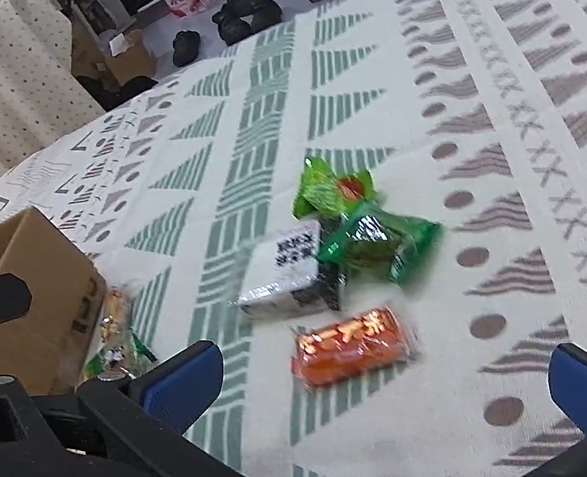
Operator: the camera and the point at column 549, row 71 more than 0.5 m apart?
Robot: no
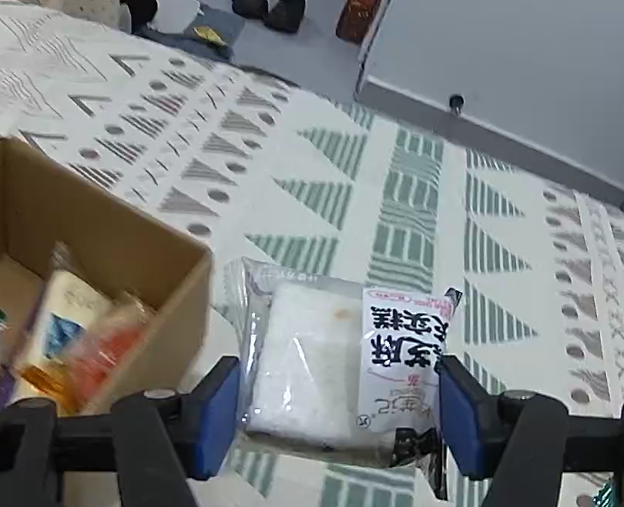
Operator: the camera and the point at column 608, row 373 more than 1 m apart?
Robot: no
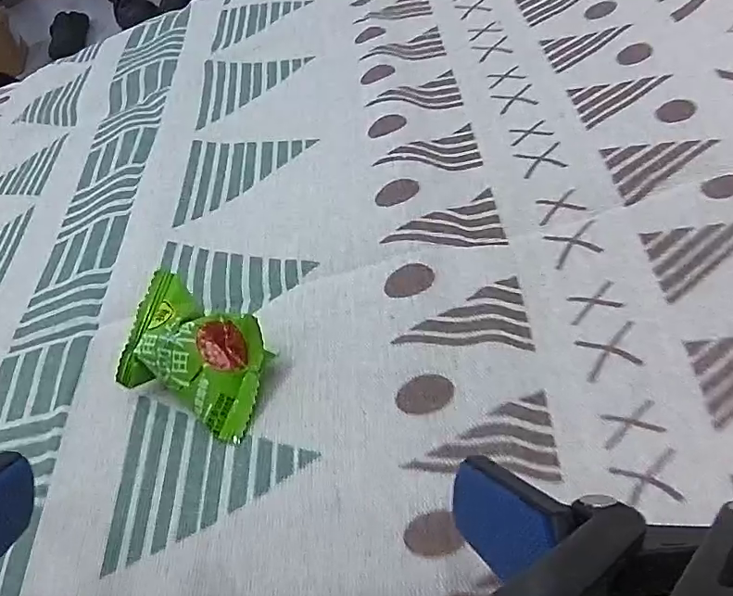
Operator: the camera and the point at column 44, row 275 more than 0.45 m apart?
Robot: no
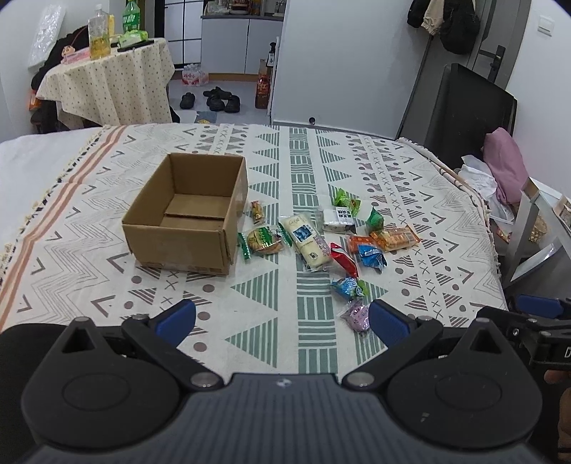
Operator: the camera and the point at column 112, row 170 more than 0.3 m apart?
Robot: yes
